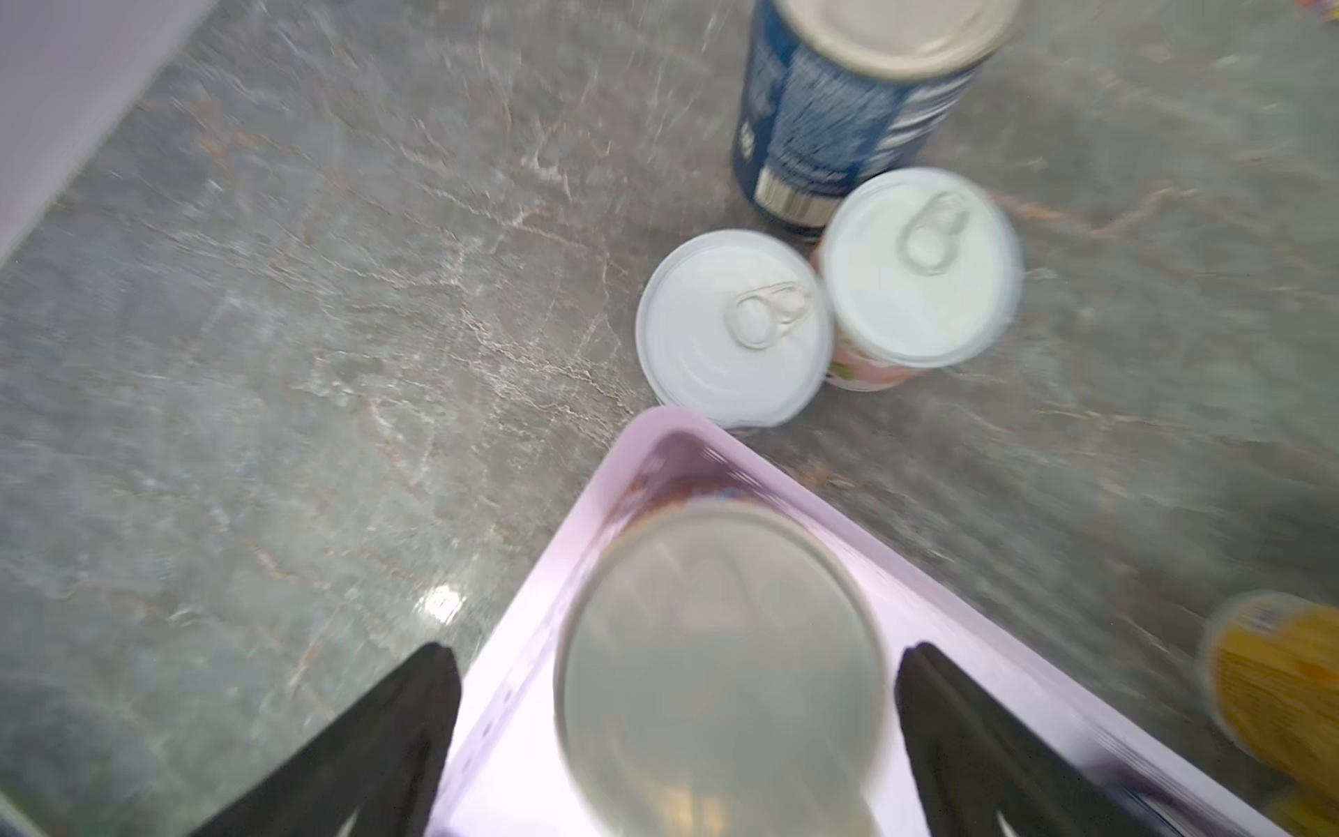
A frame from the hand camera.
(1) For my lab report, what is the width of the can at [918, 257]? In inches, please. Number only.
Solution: 2.9
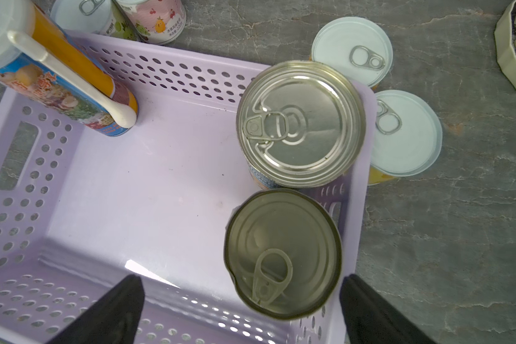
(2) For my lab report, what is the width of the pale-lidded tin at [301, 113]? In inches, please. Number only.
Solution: 3.3
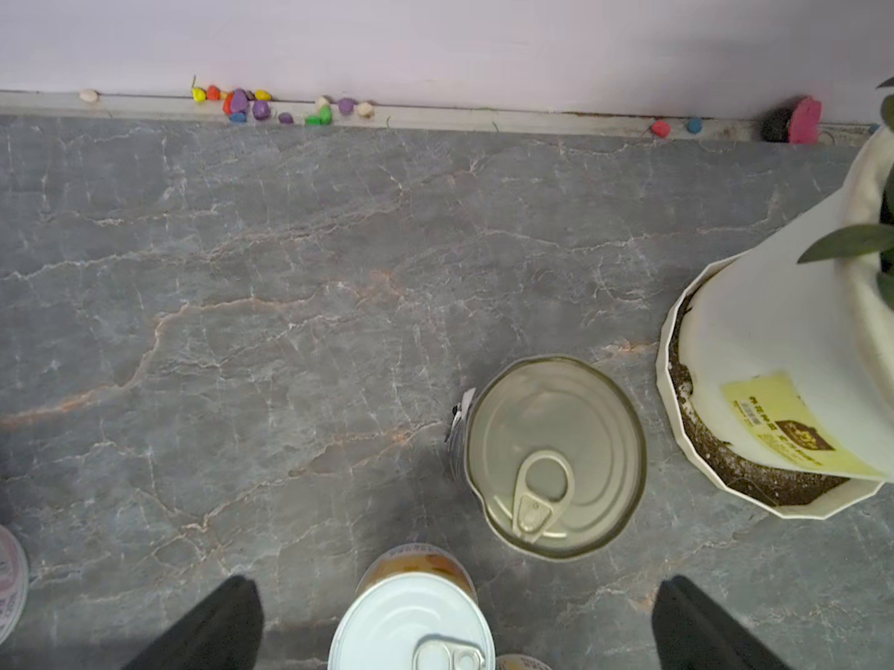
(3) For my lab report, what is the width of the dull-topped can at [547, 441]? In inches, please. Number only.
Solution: 2.8
